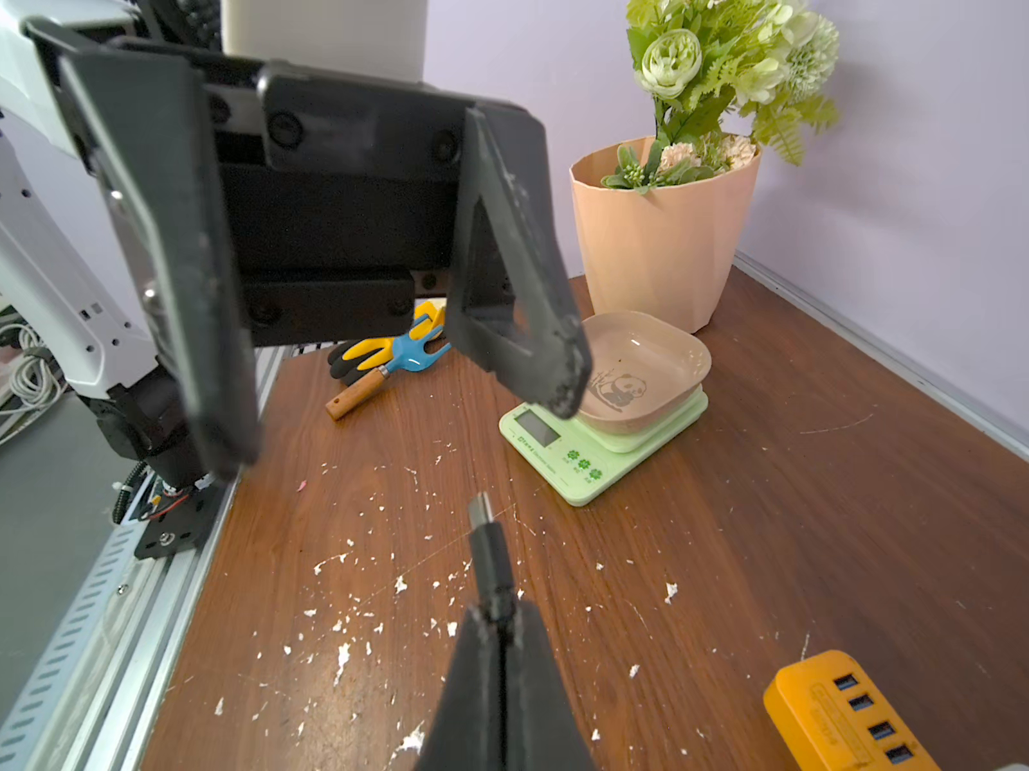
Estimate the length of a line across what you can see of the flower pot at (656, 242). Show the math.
Real size ~ 16.7 cm
Opposite edges: (578, 236), (738, 242)
Apparent size = sqrt((738 - 578)**2 + (242 - 236)**2) = 160 px
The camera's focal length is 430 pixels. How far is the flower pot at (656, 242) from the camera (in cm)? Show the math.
Depth = focal length * real size / apparent size = 430 * 16.7 / 160 = 44.9 cm
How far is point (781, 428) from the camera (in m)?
0.409
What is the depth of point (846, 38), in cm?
42.7
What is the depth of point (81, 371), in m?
0.389
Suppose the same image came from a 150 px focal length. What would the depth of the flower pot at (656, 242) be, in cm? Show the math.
Depth = focal length * real size / apparent size = 150 * 16.7 / 160 = 15.7 cm
